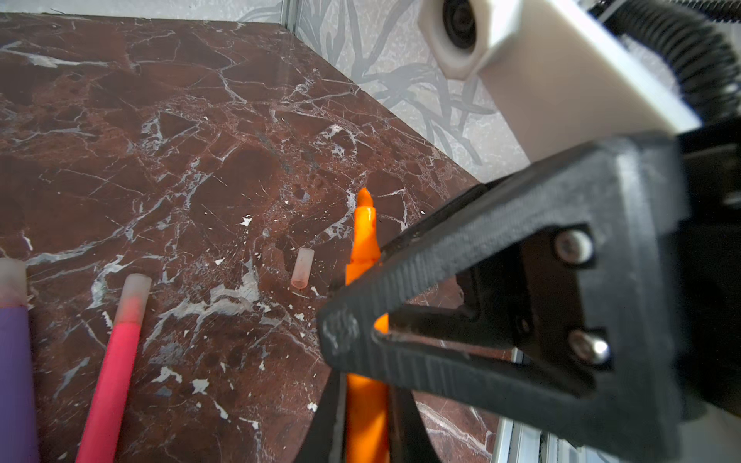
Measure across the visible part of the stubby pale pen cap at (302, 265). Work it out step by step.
Physical size ≈ 4.2 cm
Edge pixels: (297, 288), (307, 248)
Apparent size = sqrt((307 - 297)^2 + (288 - 248)^2) = 41 px
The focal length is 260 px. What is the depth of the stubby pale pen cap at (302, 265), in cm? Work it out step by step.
Distance from the camera = focal length * physical size / apparent size = 260 * 4.2 / 41 = 26.6 cm
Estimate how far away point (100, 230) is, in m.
0.215
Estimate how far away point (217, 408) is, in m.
0.178
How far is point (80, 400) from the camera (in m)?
0.157
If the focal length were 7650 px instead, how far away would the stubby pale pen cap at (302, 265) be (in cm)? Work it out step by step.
Distance from the camera = focal length * physical size / apparent size = 7650 * 4.2 / 41 = 783.7 cm
